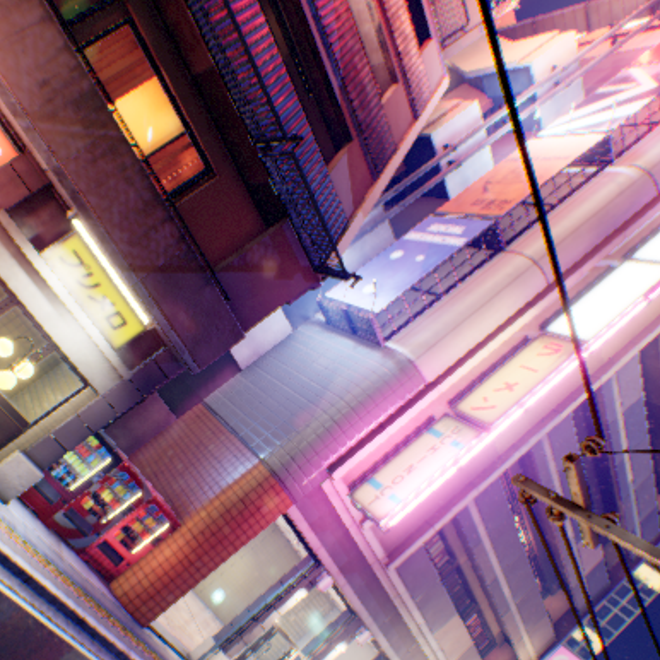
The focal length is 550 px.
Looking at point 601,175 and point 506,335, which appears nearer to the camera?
point 506,335

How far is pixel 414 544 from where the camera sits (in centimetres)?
1513

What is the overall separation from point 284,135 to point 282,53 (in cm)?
515

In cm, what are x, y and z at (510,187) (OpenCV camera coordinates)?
(514, -401, 1740)

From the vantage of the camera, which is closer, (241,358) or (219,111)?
(219,111)

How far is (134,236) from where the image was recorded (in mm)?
8789

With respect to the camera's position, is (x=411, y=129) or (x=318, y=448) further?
(x=411, y=129)

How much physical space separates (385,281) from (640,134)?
31.3 feet

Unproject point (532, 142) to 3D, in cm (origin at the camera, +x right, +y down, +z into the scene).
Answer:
(637, -583, 1944)

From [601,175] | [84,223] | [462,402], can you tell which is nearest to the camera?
[84,223]

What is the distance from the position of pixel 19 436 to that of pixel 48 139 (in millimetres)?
5196

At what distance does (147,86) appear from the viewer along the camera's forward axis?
10057mm

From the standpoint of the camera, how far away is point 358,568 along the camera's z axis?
1468 centimetres

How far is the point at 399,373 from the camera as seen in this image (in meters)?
14.1

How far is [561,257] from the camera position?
15.9 meters

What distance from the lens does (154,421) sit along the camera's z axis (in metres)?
15.7

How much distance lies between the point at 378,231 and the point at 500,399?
283 inches

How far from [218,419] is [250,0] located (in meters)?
9.82

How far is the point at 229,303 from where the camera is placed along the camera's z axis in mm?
10068

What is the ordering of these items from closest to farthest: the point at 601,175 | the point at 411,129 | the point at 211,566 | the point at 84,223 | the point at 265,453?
the point at 84,223, the point at 211,566, the point at 265,453, the point at 411,129, the point at 601,175

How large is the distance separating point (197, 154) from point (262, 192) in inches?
58.3

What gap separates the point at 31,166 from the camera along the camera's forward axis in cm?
860

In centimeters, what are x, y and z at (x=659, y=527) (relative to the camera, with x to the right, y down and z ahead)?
(1339, 826, 2320)
